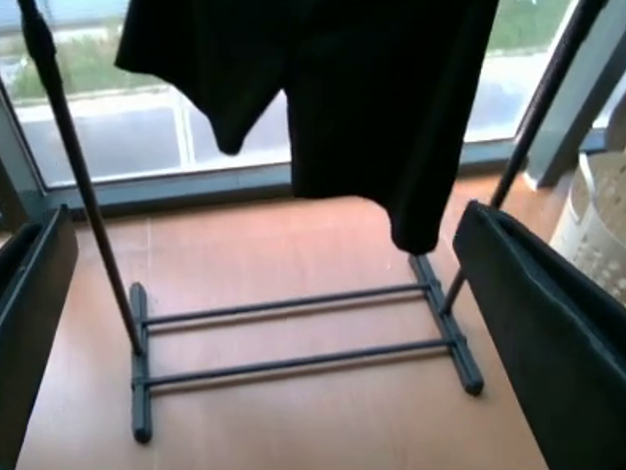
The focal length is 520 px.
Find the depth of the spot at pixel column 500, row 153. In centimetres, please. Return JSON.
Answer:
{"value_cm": 164.7}
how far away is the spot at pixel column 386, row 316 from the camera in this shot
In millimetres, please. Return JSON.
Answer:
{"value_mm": 1304}
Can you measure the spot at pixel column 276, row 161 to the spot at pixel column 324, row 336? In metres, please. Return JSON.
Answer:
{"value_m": 0.587}
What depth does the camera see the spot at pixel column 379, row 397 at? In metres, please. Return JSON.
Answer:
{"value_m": 1.165}
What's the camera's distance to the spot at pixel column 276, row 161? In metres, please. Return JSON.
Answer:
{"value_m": 1.586}
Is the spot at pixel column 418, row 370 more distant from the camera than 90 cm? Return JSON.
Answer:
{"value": true}
